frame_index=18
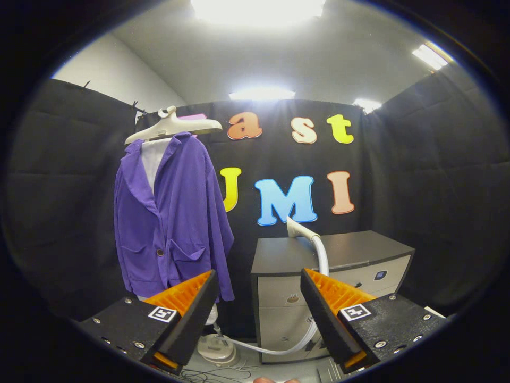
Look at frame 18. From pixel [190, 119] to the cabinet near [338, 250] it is 47.7 inches.
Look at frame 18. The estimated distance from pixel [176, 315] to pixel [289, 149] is 42.9 inches.
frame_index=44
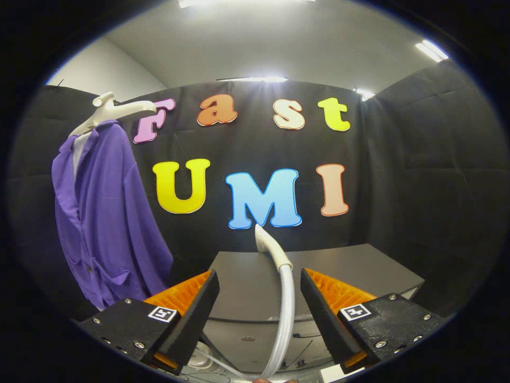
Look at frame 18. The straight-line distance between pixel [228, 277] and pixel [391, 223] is 40.0 inches.
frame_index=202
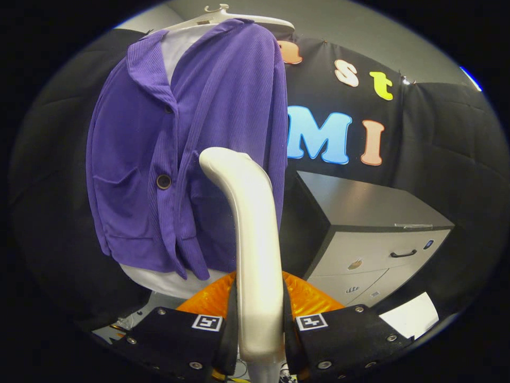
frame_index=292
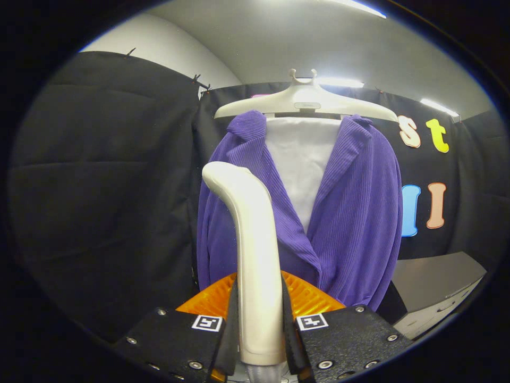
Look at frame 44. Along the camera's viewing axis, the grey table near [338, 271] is 13.9 inches out.
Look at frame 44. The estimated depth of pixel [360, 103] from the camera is 34.2 inches.
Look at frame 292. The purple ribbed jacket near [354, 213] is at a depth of 8.7 inches.
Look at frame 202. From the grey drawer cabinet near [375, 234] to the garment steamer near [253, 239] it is 10.8 inches.
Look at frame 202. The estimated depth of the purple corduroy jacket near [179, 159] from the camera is 8.2 inches.
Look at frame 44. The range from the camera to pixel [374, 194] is 31.1 inches.
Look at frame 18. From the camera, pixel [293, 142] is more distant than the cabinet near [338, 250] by 22.7 inches.
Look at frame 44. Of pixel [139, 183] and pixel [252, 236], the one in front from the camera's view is pixel [139, 183].
